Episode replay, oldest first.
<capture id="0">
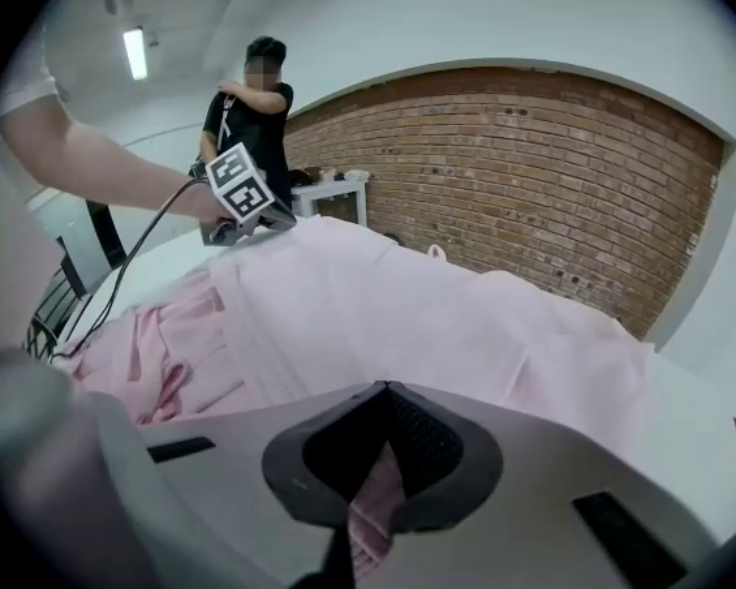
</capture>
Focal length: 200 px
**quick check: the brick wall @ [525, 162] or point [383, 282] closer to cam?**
point [383, 282]

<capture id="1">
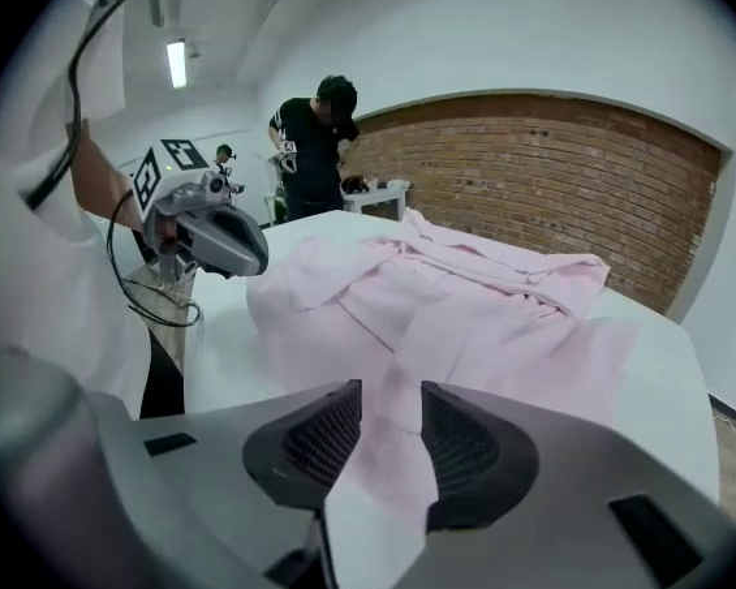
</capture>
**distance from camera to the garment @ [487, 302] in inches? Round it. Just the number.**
9

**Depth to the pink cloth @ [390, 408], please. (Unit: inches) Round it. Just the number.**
6

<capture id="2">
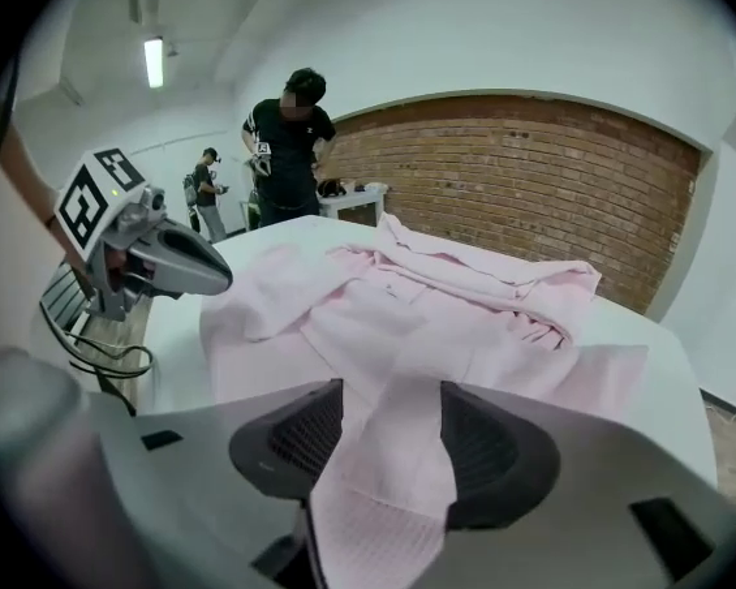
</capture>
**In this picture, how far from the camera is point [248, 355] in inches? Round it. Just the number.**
8

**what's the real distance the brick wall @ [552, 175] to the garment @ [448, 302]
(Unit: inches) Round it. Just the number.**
48

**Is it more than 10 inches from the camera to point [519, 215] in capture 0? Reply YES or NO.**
YES

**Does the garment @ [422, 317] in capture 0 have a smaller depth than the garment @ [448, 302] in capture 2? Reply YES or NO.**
YES

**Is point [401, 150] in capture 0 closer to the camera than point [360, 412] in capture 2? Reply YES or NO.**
NO

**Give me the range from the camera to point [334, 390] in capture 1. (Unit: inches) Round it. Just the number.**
4

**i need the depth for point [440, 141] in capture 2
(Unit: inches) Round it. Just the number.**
42

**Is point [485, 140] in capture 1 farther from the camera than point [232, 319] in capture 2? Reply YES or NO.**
YES

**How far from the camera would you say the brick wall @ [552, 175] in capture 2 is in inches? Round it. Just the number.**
28

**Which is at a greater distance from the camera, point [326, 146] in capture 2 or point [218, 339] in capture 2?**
point [326, 146] in capture 2

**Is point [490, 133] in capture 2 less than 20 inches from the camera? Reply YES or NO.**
NO

